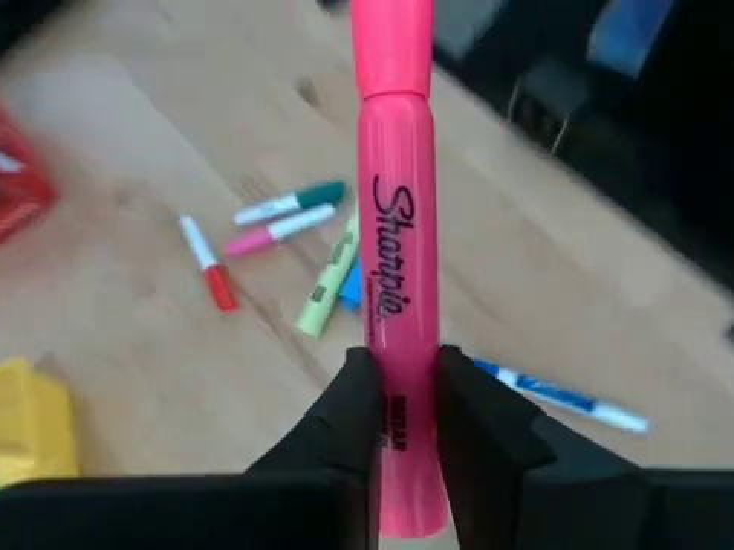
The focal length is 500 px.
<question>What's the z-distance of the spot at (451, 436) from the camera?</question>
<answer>0.087 metres</answer>
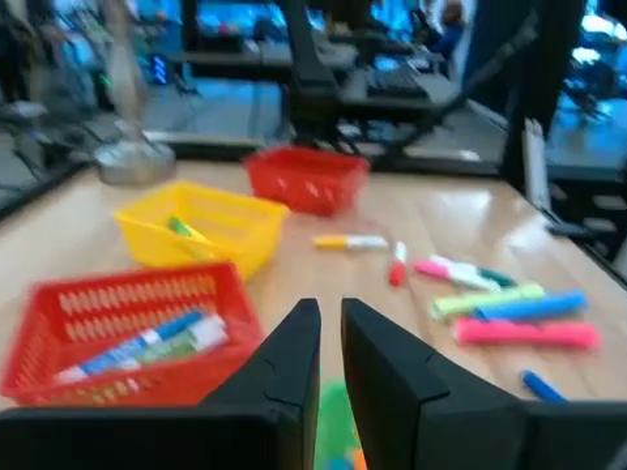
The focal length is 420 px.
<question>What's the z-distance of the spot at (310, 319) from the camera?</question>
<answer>0.091 metres</answer>
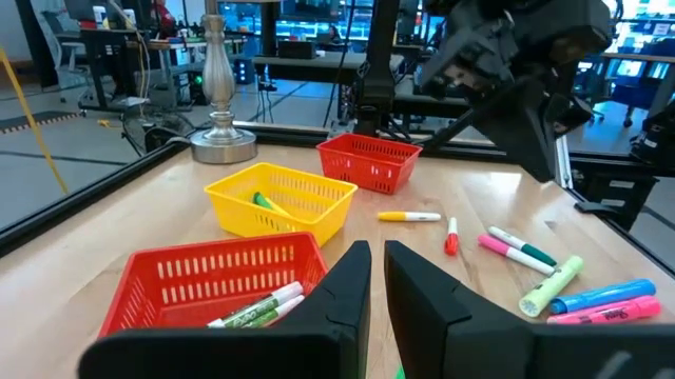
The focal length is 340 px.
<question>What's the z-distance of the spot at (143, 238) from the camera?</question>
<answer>0.402 metres</answer>
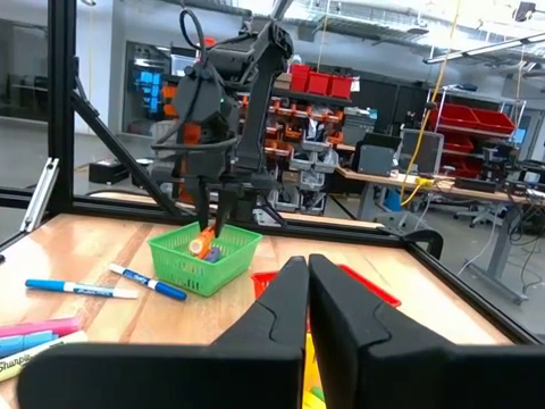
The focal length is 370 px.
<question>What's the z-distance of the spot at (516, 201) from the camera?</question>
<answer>2.319 metres</answer>
